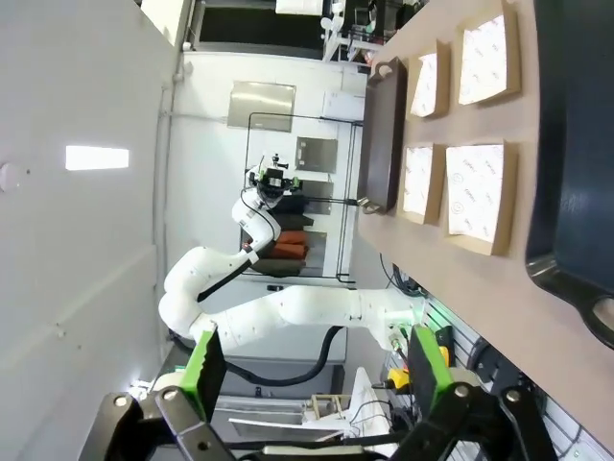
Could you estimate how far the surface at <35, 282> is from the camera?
174 cm.

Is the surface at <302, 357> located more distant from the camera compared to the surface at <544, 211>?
Yes.

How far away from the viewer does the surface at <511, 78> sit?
35 cm.

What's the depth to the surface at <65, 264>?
212 cm.

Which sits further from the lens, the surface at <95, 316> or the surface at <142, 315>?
The surface at <142, 315>.

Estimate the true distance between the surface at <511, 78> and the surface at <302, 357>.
462 cm.

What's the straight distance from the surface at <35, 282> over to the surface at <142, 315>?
208 cm.

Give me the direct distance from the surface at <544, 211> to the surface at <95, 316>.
320 cm.

